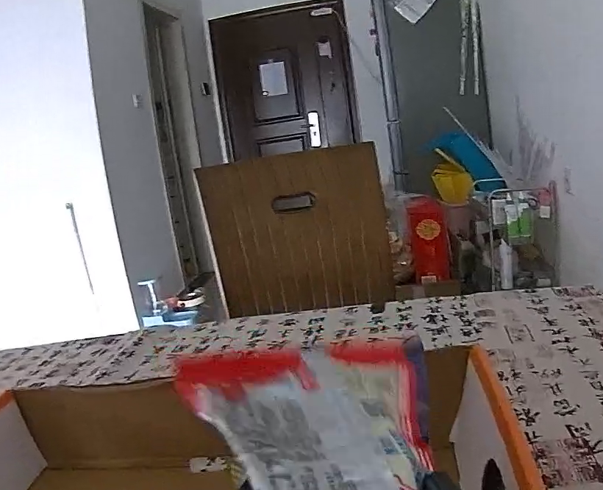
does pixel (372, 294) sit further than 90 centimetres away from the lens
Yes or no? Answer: yes
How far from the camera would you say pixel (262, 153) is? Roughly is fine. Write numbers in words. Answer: four hundred seventy-five centimetres
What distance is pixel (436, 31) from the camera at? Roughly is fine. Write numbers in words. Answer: two hundred seventy-nine centimetres
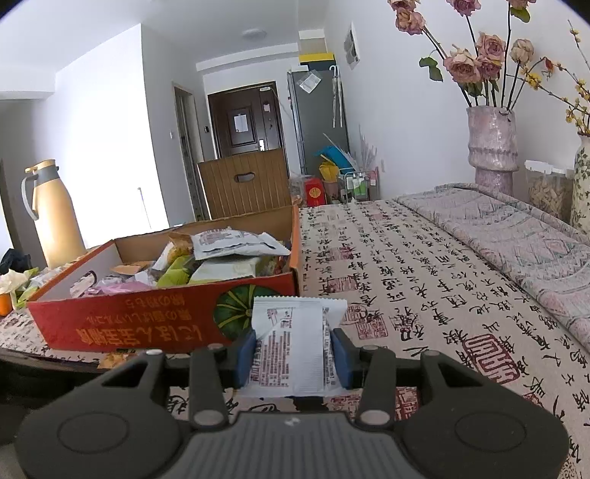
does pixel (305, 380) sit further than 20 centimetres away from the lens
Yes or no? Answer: no
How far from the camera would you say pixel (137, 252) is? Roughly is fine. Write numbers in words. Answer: forty-three centimetres
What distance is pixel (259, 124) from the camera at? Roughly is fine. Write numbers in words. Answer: four hundred fifty-one centimetres
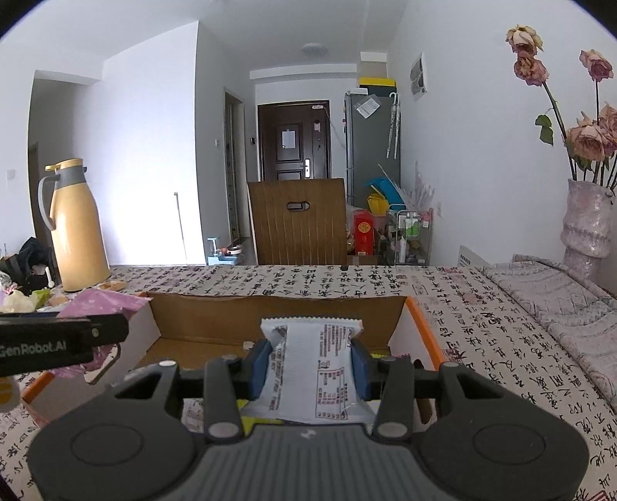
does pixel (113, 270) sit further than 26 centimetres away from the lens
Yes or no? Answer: yes
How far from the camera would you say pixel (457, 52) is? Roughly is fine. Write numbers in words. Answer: one hundred one centimetres
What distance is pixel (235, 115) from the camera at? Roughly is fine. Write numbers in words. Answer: three hundred fifty centimetres
